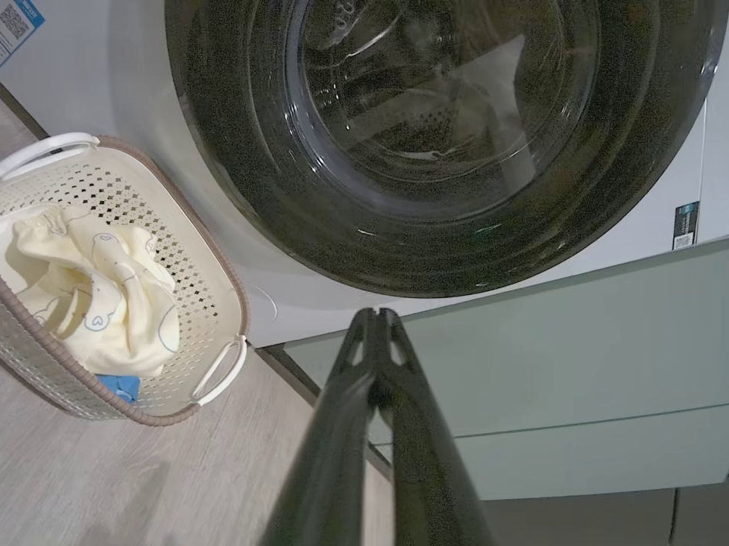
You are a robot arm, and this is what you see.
The range from the camera to the washing machine seen at <207, 208> is 51 centimetres.
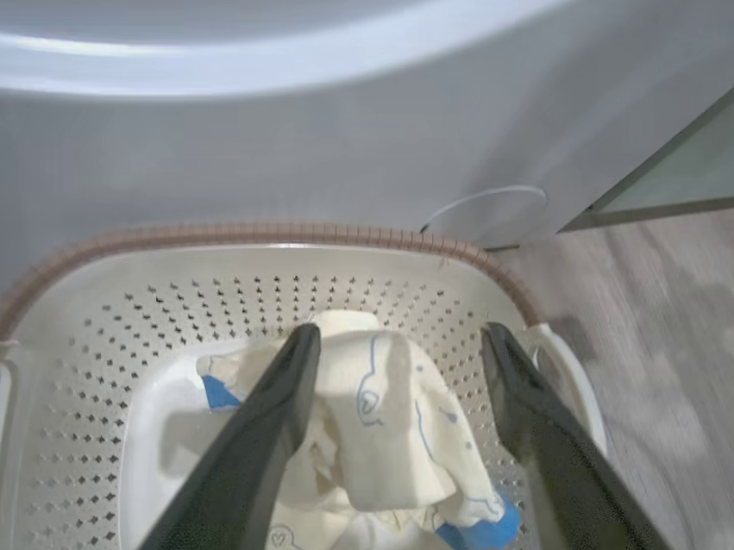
The range from the camera to pixel <732, 434> is 44 centimetres.
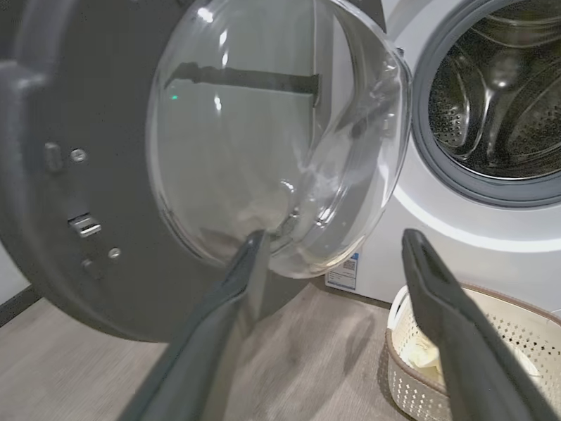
The range from the camera to pixel <150, 102> is 24 centimetres.
